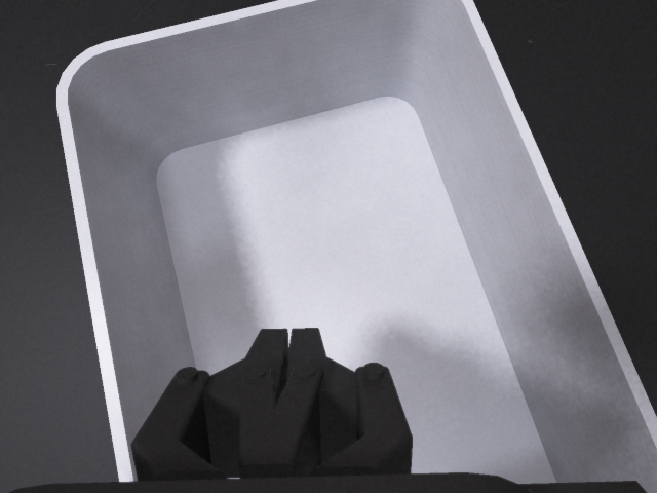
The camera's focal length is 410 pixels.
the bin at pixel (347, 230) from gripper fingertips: 9.5 centimeters
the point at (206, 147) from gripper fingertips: 13.5 centimeters
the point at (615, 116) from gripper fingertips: 21.8 centimeters
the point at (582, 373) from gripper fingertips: 9.7 centimeters
